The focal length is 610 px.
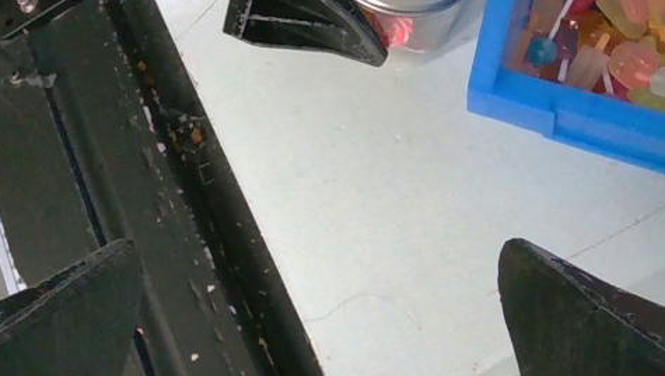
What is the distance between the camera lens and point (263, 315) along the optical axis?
342 millimetres

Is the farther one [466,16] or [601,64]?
[466,16]

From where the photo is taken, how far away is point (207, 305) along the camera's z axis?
0.343 m

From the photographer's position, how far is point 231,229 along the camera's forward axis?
36.1 cm

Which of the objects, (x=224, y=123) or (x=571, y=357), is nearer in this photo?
(x=571, y=357)

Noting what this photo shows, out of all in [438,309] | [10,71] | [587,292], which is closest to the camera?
[587,292]

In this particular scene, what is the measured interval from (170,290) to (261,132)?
10.8 cm

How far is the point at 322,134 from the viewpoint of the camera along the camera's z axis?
14.02 inches

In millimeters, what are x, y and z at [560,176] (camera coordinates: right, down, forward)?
(121, -6, 321)

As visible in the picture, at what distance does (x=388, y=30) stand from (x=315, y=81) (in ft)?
0.235

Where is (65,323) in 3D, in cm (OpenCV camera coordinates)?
(-4.8, 2.4, 10.7)

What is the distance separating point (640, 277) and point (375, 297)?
0.133 meters

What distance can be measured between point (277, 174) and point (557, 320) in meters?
0.258

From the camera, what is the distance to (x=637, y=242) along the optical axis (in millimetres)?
306

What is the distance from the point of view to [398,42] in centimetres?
32.3

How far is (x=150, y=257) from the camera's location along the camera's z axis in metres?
0.358

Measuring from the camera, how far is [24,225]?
0.378 meters

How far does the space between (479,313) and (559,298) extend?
0.211 meters

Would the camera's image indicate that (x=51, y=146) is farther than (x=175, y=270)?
Yes

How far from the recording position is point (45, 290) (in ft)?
0.352

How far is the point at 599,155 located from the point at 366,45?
0.136 m

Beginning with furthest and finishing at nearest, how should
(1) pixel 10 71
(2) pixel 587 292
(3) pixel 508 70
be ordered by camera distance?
(1) pixel 10 71 > (3) pixel 508 70 > (2) pixel 587 292

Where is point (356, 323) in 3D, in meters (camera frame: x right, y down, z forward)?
(0.013, 0.073, 0.325)
